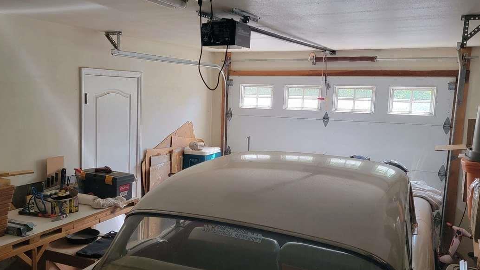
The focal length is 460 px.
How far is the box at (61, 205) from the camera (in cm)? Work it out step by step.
Endpoints: (45, 206), (78, 204)
Physical span: about 27.2 cm
Span in the image = sqrt((78 - 45)^2 + (206 - 204)^2) = 33 px
Depth = focal length * physical span / span in the image = 460 * 27.2 / 33 = 379.2 cm
